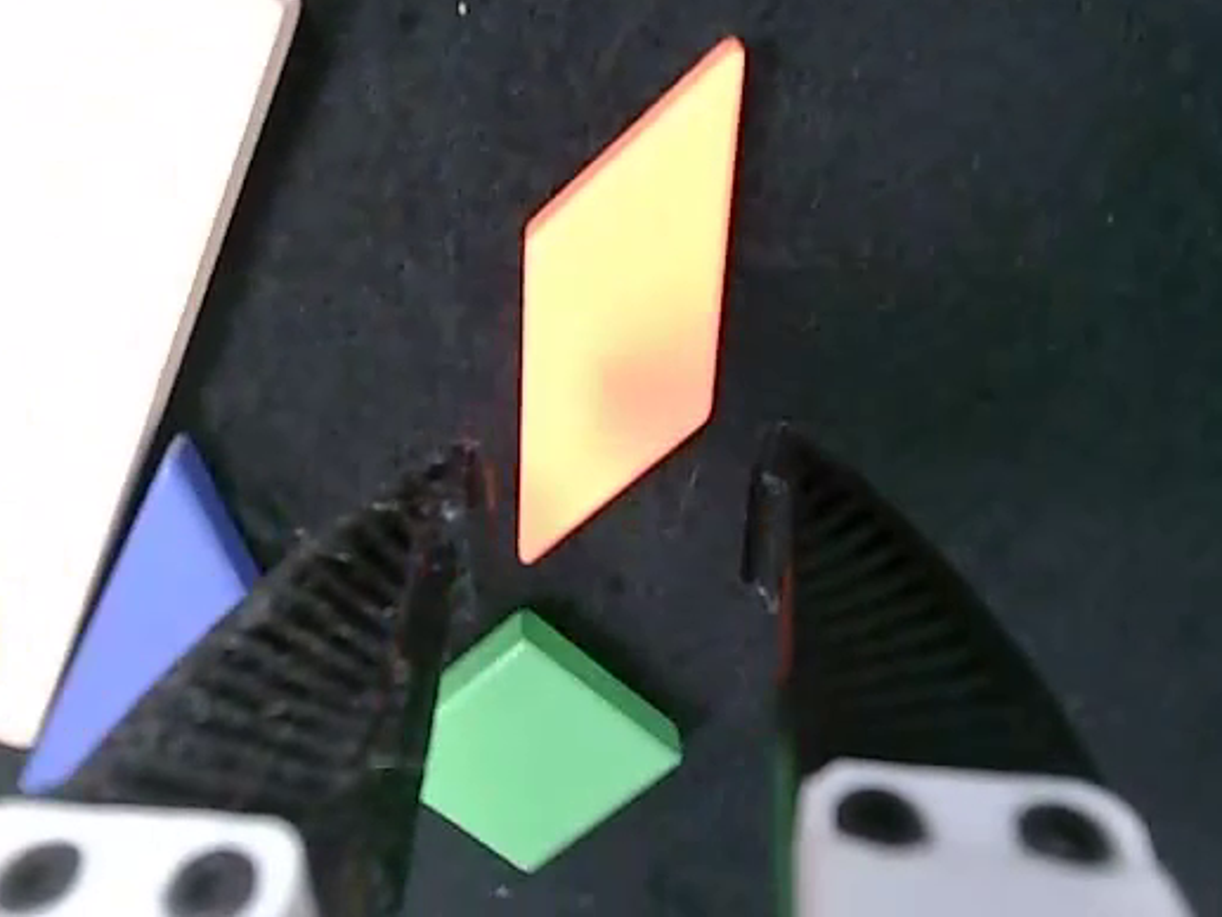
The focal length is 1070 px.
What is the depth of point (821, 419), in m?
0.159
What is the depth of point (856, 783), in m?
0.080
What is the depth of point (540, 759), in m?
0.172
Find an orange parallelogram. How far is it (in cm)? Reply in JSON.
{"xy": [627, 244], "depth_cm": 14.3}
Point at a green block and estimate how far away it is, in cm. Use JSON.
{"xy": [542, 745], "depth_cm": 17.1}
